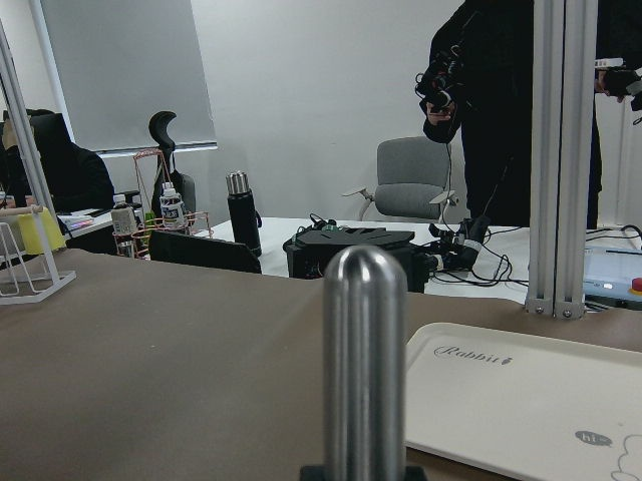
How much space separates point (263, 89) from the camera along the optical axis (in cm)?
300.6

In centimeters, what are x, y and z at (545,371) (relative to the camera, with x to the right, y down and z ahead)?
(24.2, 14.4, 50.2)

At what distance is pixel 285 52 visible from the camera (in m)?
2.845

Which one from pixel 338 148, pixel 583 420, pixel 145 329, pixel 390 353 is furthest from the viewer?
pixel 338 148

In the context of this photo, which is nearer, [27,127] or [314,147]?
[27,127]

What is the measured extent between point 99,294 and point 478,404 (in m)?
0.732

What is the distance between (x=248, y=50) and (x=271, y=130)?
51.7cm

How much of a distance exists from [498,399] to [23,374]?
614mm

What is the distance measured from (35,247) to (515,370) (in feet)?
2.993

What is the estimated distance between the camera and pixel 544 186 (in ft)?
1.846

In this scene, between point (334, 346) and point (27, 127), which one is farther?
point (27, 127)

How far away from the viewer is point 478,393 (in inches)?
18.96

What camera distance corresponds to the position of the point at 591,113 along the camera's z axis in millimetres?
517

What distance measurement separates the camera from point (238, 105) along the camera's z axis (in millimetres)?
3135

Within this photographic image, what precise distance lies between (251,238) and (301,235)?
312 millimetres

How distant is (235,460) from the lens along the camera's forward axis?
435mm

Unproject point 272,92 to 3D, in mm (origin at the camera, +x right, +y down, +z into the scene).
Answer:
(-320, -941, 2979)

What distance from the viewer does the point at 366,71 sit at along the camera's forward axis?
2652mm

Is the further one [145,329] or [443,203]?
[443,203]

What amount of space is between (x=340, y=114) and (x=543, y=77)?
7.749ft

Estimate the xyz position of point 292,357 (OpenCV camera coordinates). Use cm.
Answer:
(-3.8, 15.2, 59.6)

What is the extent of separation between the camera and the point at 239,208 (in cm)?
126.6

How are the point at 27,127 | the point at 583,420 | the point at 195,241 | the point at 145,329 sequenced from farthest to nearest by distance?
the point at 27,127
the point at 195,241
the point at 145,329
the point at 583,420
